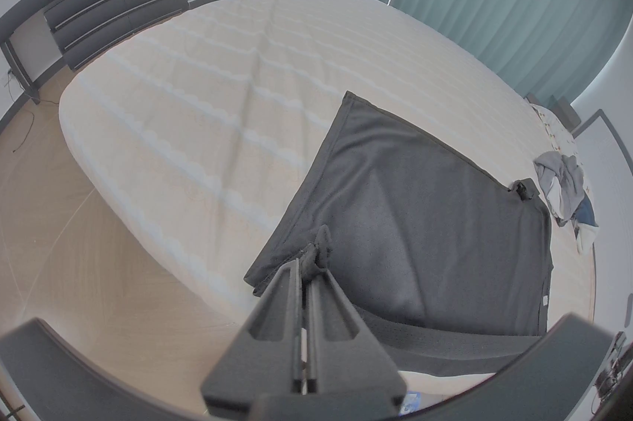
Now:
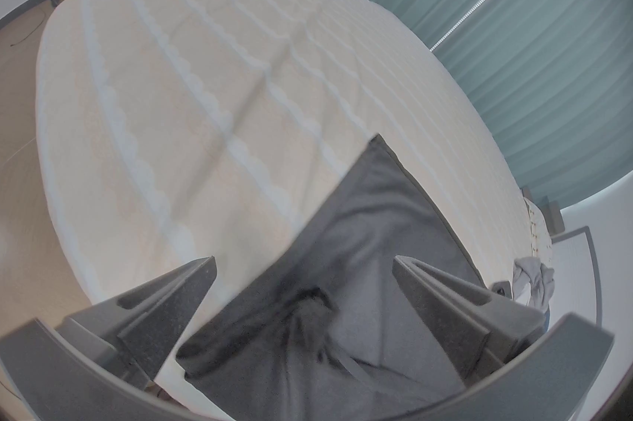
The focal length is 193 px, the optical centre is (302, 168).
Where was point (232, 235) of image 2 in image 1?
[265, 185]
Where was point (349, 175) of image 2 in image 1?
[334, 126]
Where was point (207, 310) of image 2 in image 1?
[263, 237]
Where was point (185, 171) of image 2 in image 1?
[222, 158]
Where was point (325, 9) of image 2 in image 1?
[275, 12]
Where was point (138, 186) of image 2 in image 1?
[195, 177]
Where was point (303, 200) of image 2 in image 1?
[305, 151]
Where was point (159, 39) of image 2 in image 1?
[165, 88]
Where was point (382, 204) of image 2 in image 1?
[367, 137]
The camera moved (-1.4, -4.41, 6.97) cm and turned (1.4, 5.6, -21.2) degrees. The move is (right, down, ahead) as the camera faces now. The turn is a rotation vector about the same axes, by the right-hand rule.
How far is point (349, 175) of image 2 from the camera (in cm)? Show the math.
Same point in image 1: (334, 126)
Lens distortion: small
With the camera's turn undone = (334, 126) rotated by (-1.4, -5.6, 21.2) degrees = (327, 142)
Disparity in y = 142 - 175 = -33 px
Pixels from centre = 142 - 168 = -26 px
Depth = (focal length * move down - pixels from centre * move ahead) / disparity = (193 * (-4.41) - (-26) * 6.97) / (-33) = (-851.13 - (-181.22)) / (-33) = -669.91 / (-33) = 20.3 cm
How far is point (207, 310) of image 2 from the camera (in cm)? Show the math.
Same point in image 1: (263, 237)
Lens distortion: too large to triangulate
Estimated depth: about 10.1 cm
